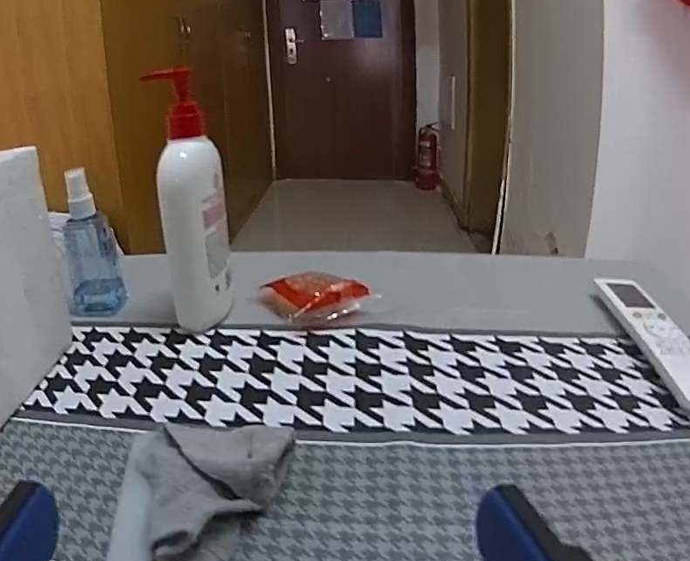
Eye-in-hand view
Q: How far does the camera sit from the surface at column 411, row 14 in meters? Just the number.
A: 3.45
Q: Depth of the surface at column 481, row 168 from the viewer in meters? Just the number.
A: 2.77
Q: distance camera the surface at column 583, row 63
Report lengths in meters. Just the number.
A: 1.25
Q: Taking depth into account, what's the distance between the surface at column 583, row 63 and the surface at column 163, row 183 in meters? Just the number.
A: 1.29
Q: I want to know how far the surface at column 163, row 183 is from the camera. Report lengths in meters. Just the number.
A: 0.36
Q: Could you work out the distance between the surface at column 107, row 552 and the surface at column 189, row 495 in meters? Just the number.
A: 0.05
